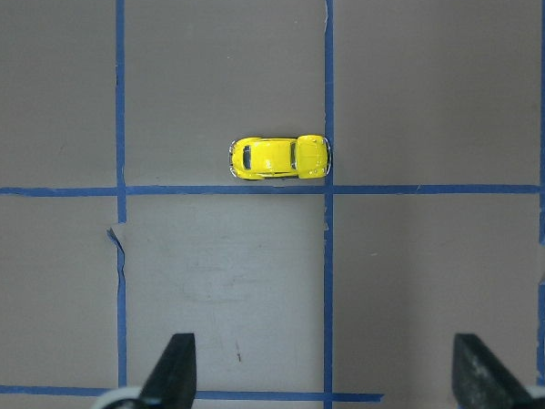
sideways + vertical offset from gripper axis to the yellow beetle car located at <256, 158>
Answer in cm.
4.9 cm left and 6.1 cm up
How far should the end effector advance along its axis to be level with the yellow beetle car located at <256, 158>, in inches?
roughly 11.6 in
